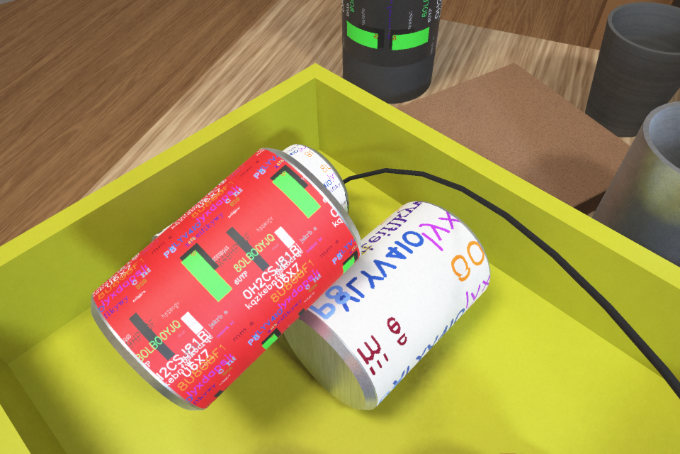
What's the z-distance of the cup seen at <635, 67> from the camera? (in millimetres) No need to be exact.
404 millimetres
If I'm looking through this camera, how far away is the can seen at <227, 279>? (in millimetres) No need to be exact.
219 millimetres
What's the length of the vector from the can seen at <227, 279> to the cup seen at <635, 67>? (in millimetres) No need to be exact.
361 millimetres
Seen from the camera, which is farther off, the point at <321, 123> or the point at <5, 226>?
the point at <5, 226>
